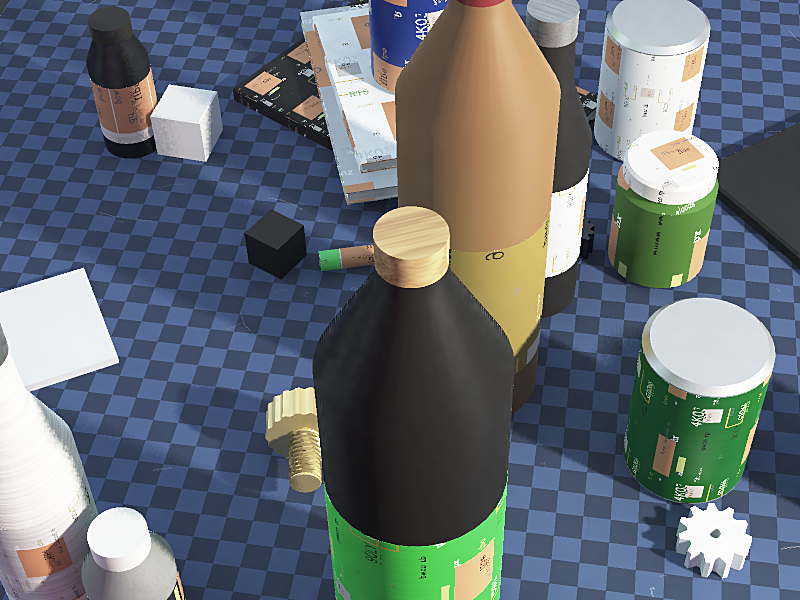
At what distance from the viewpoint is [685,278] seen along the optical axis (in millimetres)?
920

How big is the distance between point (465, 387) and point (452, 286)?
0.140 ft

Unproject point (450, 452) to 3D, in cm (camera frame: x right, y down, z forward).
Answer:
(2.1, 6.4, 56.2)

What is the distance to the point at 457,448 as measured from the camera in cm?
56.2

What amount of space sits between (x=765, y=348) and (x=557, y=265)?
173 millimetres

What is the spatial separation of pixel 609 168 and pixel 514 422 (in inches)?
10.09

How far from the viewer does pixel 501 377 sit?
0.566 m

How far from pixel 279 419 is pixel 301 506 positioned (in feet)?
0.181

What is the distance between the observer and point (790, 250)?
0.938 metres

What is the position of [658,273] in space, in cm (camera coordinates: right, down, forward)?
(17.6, -1.8, 91.1)

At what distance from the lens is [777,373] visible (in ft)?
2.871

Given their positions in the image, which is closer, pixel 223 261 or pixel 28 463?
pixel 28 463

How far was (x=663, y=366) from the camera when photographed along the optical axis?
0.738 m

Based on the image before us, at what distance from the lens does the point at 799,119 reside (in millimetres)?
1050

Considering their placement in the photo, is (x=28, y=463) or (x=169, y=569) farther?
(x=169, y=569)

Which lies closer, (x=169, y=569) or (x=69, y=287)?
(x=169, y=569)

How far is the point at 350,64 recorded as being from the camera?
3.465ft

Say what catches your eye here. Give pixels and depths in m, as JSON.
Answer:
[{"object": "battery", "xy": [346, 257], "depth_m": 0.938}, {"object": "can", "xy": [649, 71], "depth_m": 0.948}]
